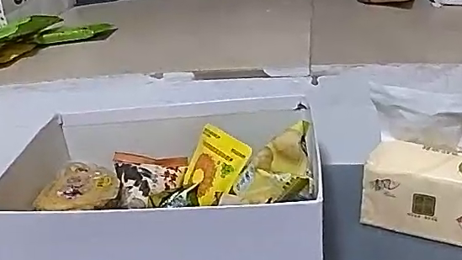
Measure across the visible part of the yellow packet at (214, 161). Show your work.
True span ≈ 6.5 cm
Edges: (197, 191), (231, 135)
Apparent span = √((231 − 197)² + (191 − 135)²) = 66 px
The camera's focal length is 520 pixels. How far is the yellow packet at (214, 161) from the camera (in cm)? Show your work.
Distance = focal length × true span / apparent span = 520 × 6.5 / 66 = 51.2 cm
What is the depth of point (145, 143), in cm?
58.3
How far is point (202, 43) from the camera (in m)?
0.730
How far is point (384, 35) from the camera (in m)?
0.662
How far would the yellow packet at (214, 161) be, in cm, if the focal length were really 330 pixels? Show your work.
Distance = focal length × true span / apparent span = 330 × 6.5 / 66 = 32.5 cm
